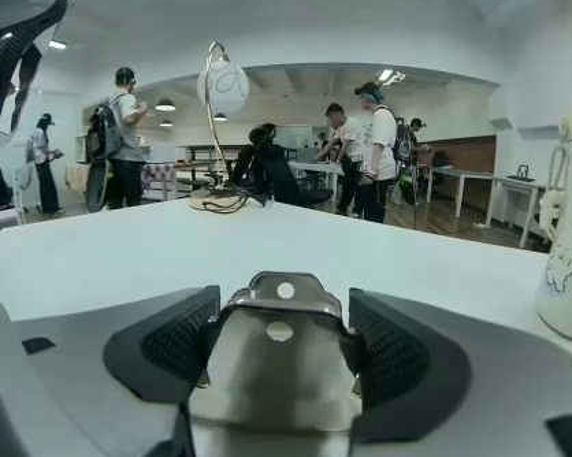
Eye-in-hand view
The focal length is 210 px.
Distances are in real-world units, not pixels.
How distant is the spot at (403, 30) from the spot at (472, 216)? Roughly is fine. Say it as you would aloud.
Three hundred seven centimetres
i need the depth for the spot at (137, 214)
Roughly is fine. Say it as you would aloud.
Thirty-eight centimetres
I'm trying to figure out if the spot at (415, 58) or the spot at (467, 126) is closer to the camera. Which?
The spot at (415, 58)
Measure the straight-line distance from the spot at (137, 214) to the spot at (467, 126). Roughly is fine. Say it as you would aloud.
Four hundred ninety-five centimetres
